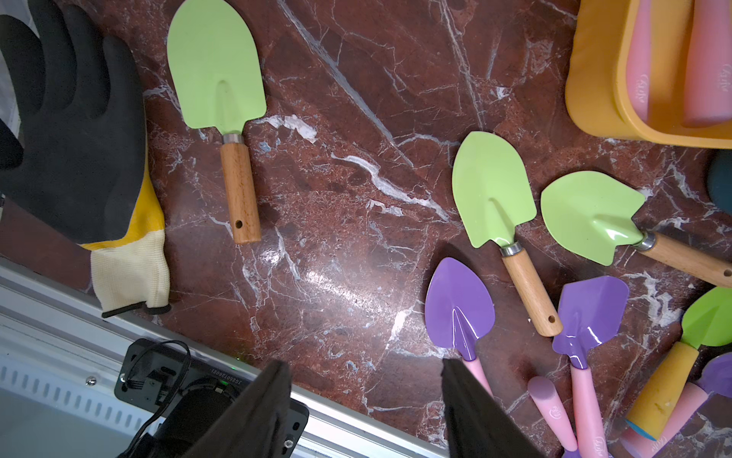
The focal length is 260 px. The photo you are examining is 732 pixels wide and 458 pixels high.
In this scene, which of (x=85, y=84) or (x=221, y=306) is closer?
(x=85, y=84)

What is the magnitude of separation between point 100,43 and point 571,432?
22.30 inches

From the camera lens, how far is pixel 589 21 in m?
0.20

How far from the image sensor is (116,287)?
243 mm

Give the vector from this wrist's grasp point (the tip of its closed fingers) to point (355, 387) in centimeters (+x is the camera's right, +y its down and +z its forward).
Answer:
(-1.0, 11.8, 19.2)

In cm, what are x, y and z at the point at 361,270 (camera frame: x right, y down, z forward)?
(-0.3, 4.1, 26.0)

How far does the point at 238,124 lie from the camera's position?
22.5 cm

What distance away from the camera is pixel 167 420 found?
238 millimetres

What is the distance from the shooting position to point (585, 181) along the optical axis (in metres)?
0.24

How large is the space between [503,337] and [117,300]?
1.281 ft

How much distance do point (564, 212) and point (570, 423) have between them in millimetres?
241

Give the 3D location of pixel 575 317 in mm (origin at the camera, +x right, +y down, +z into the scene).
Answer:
(214, 86, 259)

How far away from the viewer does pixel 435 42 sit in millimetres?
221

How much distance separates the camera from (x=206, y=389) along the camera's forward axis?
0.891 ft

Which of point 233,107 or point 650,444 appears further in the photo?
point 650,444

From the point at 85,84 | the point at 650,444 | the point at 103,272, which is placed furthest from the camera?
the point at 650,444

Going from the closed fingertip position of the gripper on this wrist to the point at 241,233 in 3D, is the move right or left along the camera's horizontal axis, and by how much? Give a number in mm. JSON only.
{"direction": "left", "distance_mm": 102}

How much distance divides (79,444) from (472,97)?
0.54 meters

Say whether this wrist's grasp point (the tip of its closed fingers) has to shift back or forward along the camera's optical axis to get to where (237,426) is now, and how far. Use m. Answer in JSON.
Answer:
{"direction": "back", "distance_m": 0.031}

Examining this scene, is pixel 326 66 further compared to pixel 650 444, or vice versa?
pixel 650 444

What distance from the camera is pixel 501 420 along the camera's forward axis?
0.06 meters

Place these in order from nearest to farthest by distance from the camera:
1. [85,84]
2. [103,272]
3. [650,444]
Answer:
[85,84] < [103,272] < [650,444]

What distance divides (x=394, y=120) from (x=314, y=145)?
76 millimetres

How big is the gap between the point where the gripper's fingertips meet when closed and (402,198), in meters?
0.17

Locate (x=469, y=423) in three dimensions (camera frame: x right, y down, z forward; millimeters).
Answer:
(30, 51, 72)

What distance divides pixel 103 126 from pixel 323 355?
269 mm

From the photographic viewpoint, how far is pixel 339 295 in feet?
0.87
